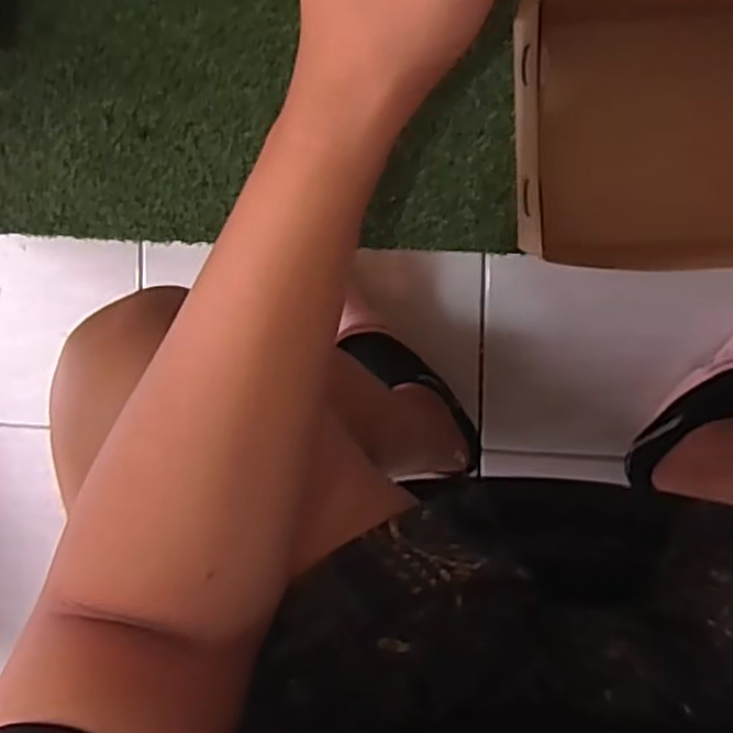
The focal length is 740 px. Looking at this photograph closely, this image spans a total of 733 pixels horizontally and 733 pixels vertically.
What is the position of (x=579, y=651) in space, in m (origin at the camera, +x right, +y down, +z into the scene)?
(0.126, 0.166, 0.506)

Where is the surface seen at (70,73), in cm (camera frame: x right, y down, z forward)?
(-18.0, -17.8, 40.8)

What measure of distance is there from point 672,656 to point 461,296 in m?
0.46

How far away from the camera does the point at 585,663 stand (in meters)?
0.50

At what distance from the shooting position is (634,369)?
87.8 centimetres

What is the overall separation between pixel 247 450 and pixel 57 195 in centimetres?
22.6

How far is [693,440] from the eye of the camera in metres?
0.74

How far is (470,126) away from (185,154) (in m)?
0.17

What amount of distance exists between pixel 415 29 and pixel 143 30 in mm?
247

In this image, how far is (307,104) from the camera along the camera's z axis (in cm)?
25.8

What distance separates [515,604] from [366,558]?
13.8cm

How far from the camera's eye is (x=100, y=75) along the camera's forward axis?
1.337ft

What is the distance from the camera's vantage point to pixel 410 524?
47.6 centimetres

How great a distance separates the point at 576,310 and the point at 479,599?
1.521 feet

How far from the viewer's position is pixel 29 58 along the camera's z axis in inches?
16.07

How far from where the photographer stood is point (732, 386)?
30.26 inches

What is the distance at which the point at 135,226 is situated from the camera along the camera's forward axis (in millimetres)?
428

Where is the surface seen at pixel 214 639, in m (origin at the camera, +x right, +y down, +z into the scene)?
(-0.067, 0.110, 0.332)
